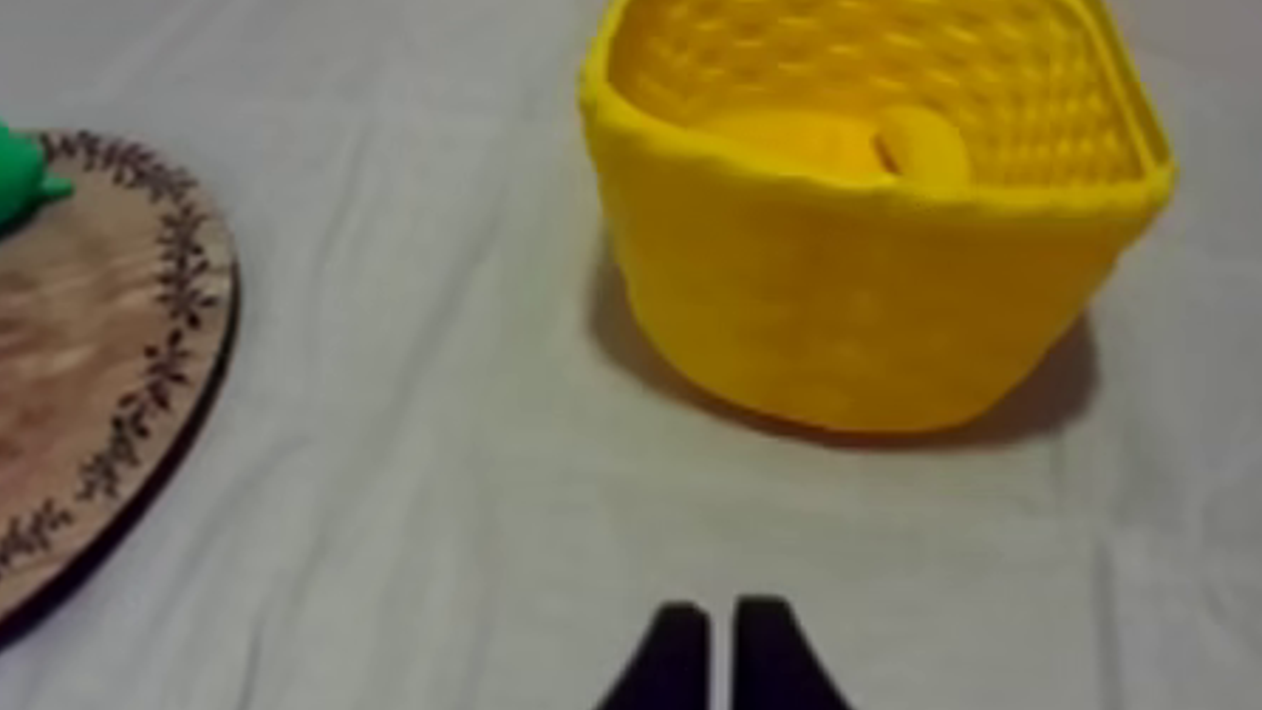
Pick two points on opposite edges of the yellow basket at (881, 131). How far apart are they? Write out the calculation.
Real size ≈ 16.2 cm
Edges: (583, 69), (1113, 259)
Apparent size = √((1113 − 583)² + (259 − 69)²) = 563 px
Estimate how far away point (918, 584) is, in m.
0.327
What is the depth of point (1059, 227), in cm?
28.7
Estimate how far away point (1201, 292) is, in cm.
44.8
